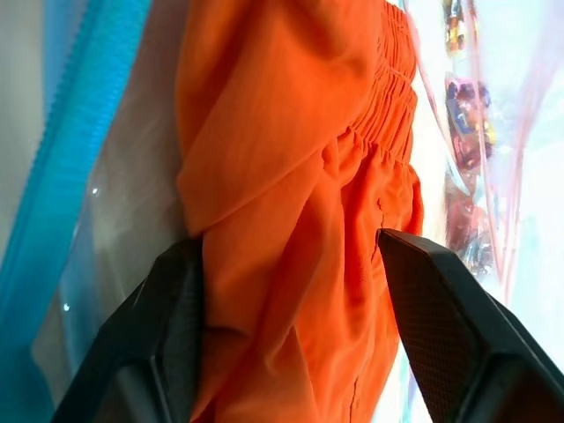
<question>Find the real distance, not the image one, between the spot at pixel x=424, y=241 and the spot at pixel x=392, y=181.</question>
<answer>3.6 inches</answer>
<question>The spot at pixel x=392, y=181 vs the spot at pixel x=80, y=231, which is nearer the lens?</question>
<answer>The spot at pixel x=80, y=231</answer>
<question>Depth of the spot at pixel x=130, y=247 from the viewer?</question>
<answer>3.2 inches</answer>
